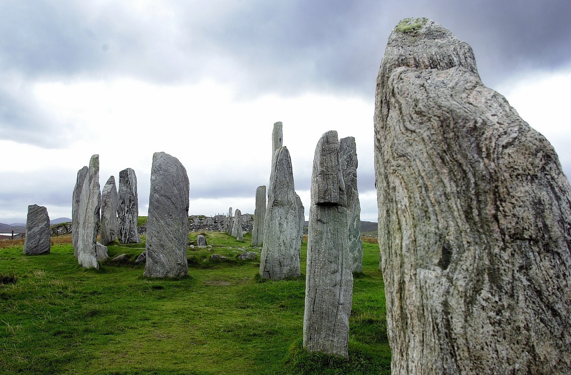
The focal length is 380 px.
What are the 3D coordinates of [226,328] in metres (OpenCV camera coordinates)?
(-1.12, 2.66, 7.09)

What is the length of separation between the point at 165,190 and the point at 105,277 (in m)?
3.35

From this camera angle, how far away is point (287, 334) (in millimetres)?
6755

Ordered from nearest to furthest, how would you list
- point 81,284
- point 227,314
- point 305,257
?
point 227,314, point 81,284, point 305,257

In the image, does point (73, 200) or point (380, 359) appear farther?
point (73, 200)

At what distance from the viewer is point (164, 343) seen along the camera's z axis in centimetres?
639

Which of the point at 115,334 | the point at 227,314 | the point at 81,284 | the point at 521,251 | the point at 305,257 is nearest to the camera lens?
the point at 521,251

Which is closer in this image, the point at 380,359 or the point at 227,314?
the point at 380,359

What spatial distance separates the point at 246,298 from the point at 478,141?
8.26 meters

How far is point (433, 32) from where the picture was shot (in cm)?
280

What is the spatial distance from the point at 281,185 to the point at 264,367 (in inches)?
258

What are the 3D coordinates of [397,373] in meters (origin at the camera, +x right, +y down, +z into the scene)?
(0.69, 1.14, 2.31)

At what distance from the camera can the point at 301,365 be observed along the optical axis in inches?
203

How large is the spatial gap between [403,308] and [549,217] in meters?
0.90

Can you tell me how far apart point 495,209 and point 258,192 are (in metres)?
18.9

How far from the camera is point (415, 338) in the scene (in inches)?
83.1

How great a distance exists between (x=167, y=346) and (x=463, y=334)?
5567 millimetres

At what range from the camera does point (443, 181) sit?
80.3 inches

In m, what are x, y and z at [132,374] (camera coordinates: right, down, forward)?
(-2.11, 2.57, 5.19)

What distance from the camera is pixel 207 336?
674cm

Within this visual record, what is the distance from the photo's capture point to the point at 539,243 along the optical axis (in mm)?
1806

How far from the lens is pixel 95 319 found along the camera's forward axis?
7.53 m
